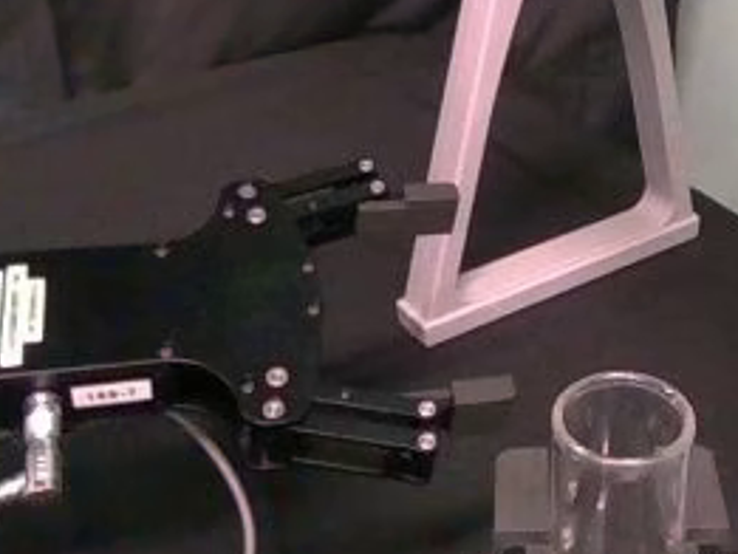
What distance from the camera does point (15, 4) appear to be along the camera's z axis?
2.299 ft

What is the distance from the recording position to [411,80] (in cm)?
74.7

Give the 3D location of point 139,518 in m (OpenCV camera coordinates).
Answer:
(-0.081, 0.086, 0.431)

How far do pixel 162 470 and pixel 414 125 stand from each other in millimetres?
314

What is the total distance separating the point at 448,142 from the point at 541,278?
9.2 centimetres

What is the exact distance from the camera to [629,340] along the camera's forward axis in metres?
0.504

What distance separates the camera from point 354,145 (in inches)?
26.62

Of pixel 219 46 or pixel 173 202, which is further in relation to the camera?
pixel 219 46

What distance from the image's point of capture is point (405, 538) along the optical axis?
16.40 inches

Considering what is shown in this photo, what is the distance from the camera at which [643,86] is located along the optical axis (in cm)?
51.9

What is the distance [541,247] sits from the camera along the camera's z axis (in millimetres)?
550

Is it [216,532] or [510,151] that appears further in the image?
[510,151]

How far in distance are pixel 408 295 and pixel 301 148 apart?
0.626 ft

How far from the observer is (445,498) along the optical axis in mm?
431

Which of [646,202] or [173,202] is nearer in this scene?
[646,202]

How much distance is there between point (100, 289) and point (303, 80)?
44.4 centimetres

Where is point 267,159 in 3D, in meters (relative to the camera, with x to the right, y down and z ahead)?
(-0.059, -0.070, 0.667)

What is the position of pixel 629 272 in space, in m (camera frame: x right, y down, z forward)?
(0.130, -0.002, 0.549)

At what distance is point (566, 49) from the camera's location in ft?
2.908

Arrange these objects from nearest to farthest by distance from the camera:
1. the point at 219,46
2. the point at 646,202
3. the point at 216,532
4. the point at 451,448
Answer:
the point at 216,532 → the point at 451,448 → the point at 646,202 → the point at 219,46

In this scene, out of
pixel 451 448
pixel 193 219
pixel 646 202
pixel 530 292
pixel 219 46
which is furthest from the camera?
pixel 219 46

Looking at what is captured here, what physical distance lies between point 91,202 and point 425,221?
307mm

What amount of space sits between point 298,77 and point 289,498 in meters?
0.389
